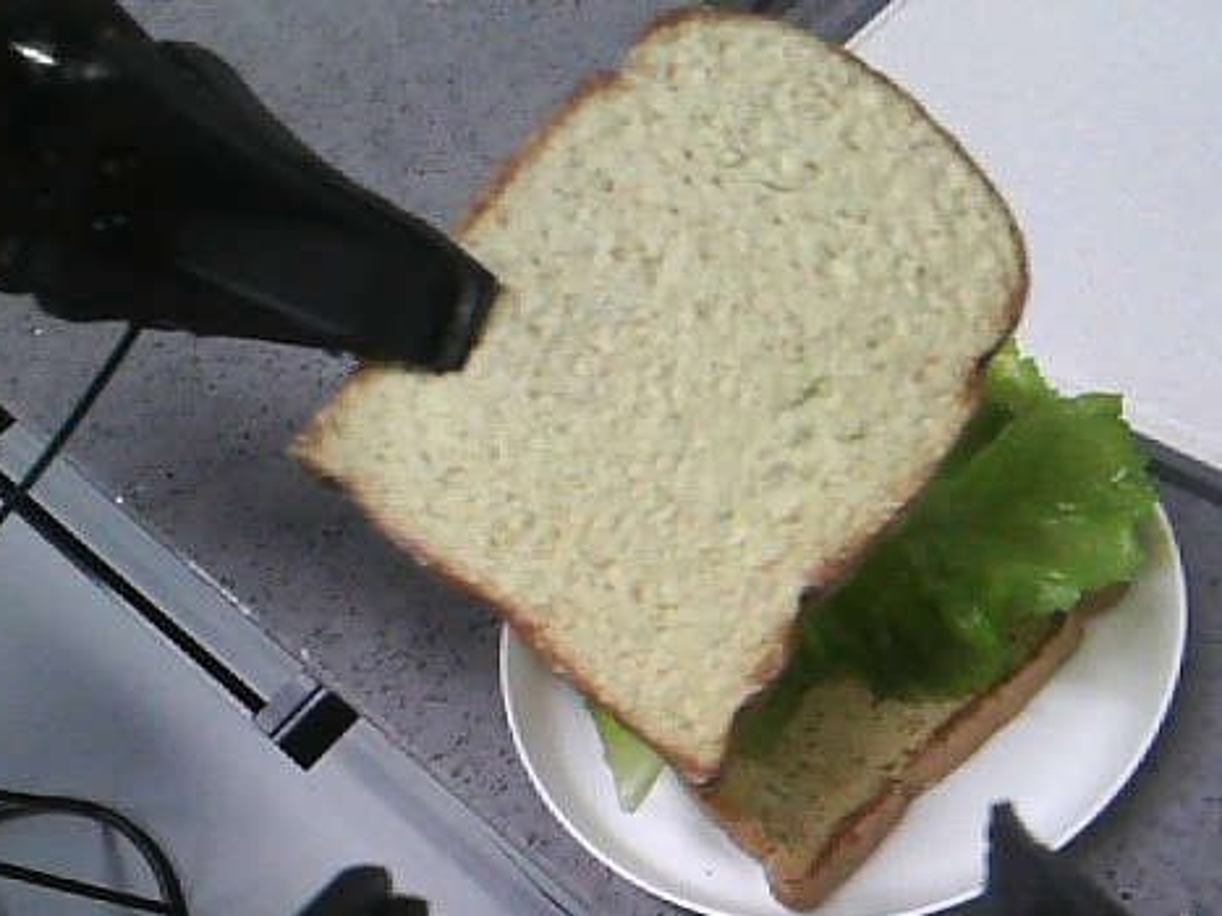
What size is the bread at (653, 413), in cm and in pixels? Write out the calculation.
True size: about 13.1 cm
Opposite edges: (503, 614), (895, 90)
Size in the image = sqrt((895 - 503)^2 + (614 - 90)^2) = 654 px
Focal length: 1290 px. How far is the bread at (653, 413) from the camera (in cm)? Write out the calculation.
Distance from the camera = focal length * true size / size in the image = 1290 * 13.1 / 654 = 25.8 cm
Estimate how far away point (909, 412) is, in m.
0.251
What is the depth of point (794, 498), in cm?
25.0
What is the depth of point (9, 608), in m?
1.730
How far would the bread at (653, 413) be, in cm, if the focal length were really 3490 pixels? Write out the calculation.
Distance from the camera = focal length * true size / size in the image = 3490 * 13.1 / 654 = 69.9 cm
